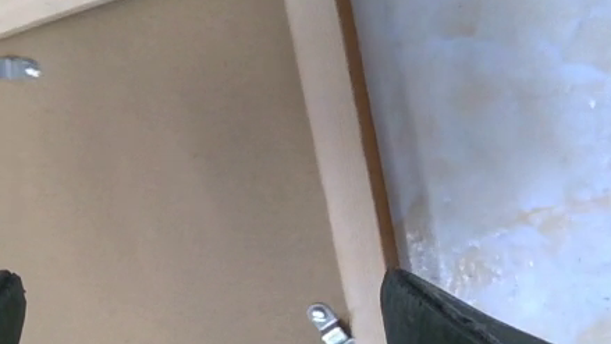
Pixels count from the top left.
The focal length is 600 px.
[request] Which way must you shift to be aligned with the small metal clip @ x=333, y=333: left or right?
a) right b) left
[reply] a)
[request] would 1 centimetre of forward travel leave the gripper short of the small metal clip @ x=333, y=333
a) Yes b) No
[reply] a)
